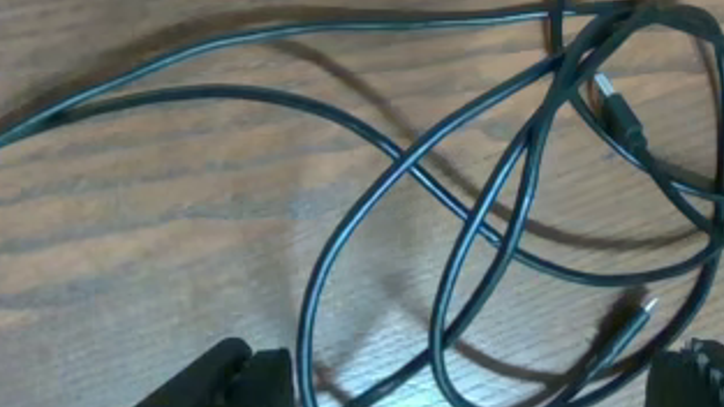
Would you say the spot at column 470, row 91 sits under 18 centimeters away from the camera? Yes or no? no
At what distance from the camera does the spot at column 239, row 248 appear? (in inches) 11.0 inches
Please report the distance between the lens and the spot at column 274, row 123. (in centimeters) 28.0 centimeters
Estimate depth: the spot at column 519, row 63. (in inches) 11.5 inches
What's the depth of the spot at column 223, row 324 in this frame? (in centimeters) 27.9 centimeters
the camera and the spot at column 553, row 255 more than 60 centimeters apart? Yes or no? no
